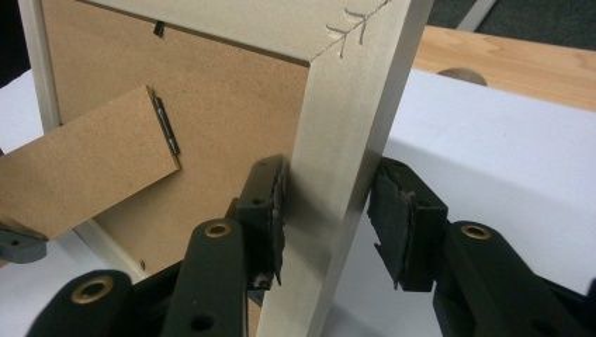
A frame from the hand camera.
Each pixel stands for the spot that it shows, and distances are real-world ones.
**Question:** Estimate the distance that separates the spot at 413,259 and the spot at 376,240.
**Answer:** 13.7 centimetres

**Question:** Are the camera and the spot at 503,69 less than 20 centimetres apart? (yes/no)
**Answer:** no

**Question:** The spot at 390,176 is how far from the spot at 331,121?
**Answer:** 2.4 centimetres

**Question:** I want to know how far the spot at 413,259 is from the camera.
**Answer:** 7.6 centimetres

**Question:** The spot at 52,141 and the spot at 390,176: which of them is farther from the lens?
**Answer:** the spot at 52,141

